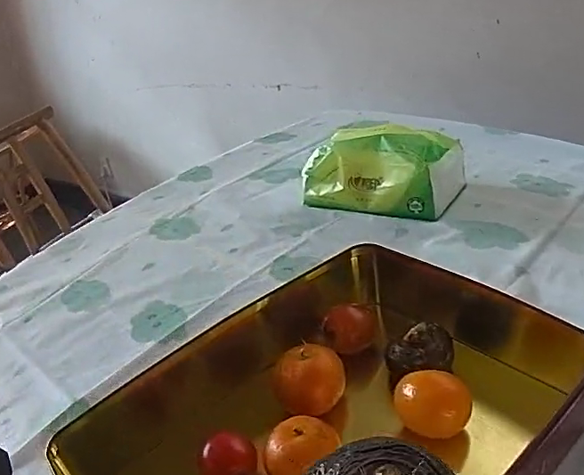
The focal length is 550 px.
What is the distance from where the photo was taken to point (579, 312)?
0.332 meters

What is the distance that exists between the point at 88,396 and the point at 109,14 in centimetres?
172.4

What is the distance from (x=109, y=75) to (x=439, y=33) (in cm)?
134.3

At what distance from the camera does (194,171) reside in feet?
2.326

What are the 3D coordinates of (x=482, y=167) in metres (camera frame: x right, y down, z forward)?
(0.206, -0.083, 0.577)

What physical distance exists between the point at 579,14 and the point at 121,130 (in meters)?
1.640

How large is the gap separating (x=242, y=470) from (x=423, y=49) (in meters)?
0.908

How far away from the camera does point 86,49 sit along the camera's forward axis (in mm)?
1943

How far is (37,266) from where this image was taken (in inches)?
21.84

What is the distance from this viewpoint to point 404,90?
3.427 feet

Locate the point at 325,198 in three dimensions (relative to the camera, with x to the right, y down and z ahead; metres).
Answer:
(0.031, -0.037, 0.522)

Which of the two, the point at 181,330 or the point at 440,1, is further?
the point at 440,1

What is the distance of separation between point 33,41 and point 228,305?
246.6 cm

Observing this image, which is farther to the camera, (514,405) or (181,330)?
(181,330)

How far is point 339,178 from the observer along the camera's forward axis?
0.508 m

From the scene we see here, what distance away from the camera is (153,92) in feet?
5.645

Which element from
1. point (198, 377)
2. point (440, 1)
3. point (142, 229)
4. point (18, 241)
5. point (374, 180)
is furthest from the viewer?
point (18, 241)

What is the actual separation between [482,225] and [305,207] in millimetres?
174

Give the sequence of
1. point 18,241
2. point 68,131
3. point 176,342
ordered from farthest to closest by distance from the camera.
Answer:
point 68,131 > point 18,241 > point 176,342

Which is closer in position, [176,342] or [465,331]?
[465,331]

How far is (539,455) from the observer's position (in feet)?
0.649

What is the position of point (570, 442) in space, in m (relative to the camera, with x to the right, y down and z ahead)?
(0.136, 0.096, 0.229)

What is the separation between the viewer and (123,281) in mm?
480
